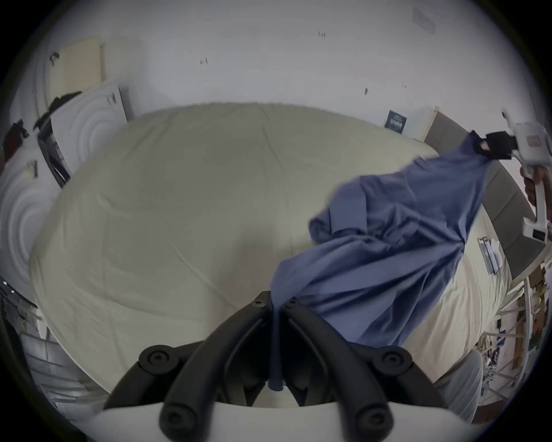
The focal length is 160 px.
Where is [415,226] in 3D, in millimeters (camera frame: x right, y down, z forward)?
(235, 9, 211)

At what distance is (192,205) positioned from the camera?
0.821 feet

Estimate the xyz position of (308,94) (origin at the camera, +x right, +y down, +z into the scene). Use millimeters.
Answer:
(189, -749, 761)

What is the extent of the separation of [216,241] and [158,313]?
12.7 cm

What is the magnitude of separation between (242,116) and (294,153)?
1.064 feet

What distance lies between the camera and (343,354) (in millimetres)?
45

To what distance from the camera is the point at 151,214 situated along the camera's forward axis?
0.232 m

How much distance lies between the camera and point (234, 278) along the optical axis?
0.191 metres

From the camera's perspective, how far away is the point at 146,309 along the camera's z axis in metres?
0.148

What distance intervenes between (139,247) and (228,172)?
21.2 cm

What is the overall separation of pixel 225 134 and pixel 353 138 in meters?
0.431

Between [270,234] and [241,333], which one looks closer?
[241,333]

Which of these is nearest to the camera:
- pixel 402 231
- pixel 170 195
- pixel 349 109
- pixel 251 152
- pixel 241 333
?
pixel 241 333

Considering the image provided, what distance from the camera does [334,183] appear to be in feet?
1.026

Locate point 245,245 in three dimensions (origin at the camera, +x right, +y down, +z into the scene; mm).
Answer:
(-42, 32, 218)

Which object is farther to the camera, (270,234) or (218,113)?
(218,113)

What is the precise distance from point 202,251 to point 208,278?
0.040 metres

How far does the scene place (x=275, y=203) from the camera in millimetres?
267

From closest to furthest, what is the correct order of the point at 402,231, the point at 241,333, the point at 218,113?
the point at 241,333
the point at 402,231
the point at 218,113

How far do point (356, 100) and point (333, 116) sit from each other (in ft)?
1.146

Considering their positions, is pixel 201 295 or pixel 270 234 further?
pixel 270 234

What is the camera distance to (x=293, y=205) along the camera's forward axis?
268mm

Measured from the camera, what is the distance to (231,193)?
0.272 m
